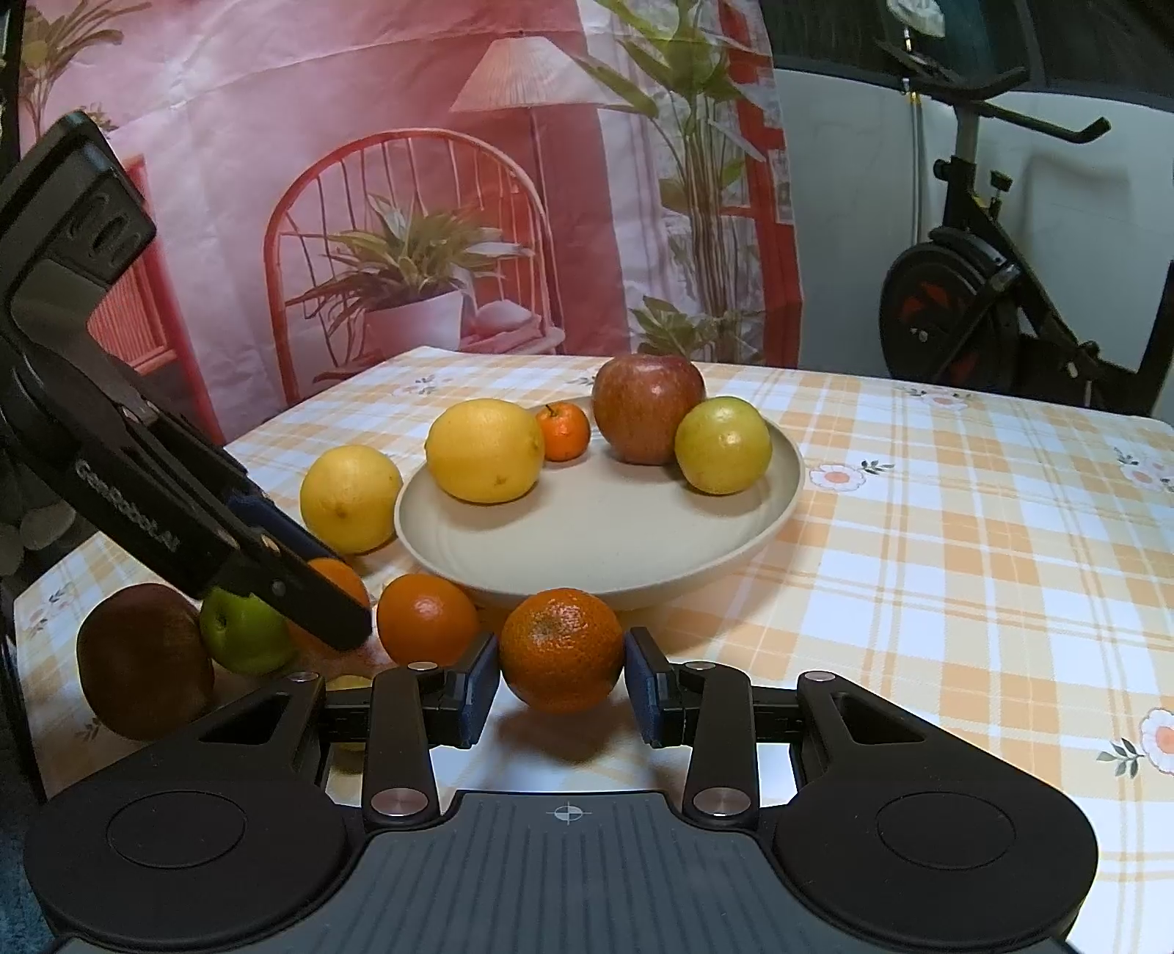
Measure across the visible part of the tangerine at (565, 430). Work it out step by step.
True size ≈ 3.6 cm
Opposite edges: (559, 401), (572, 459)
Size in pixels = √((572 - 559)² + (459 - 401)²) = 59 px
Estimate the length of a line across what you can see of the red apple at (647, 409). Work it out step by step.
True size ≈ 5.8 cm
Opposite edges: (645, 464), (650, 355)
Size in pixels = √((650 - 645)² + (464 - 355)²) = 109 px
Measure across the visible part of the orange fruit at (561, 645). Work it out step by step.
True size ≈ 3.2 cm
Opposite edges: (561, 588), (561, 712)
Size in pixels = 712 - 588 = 124 px
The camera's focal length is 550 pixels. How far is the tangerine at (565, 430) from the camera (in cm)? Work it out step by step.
Distance = focal length · true size / size in pixels = 550 · 3.6 / 59 = 33.6 cm
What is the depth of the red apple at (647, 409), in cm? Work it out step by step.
Distance = focal length · true size / size in pixels = 550 · 5.8 / 109 = 29.3 cm
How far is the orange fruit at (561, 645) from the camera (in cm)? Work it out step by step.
Distance = focal length · true size / size in pixels = 550 · 3.2 / 124 = 14.2 cm
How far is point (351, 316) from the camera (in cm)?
67.7
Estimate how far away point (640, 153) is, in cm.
71.7
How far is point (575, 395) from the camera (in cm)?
43.2
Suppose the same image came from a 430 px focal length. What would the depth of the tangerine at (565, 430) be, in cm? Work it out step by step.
Distance = focal length · true size / size in pixels = 430 · 3.6 / 59 = 26.2 cm
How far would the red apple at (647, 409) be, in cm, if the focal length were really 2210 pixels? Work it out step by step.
Distance = focal length · true size / size in pixels = 2210 · 5.8 / 109 = 117.6 cm
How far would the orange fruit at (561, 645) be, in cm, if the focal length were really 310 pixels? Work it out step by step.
Distance = focal length · true size / size in pixels = 310 · 3.2 / 124 = 8.0 cm
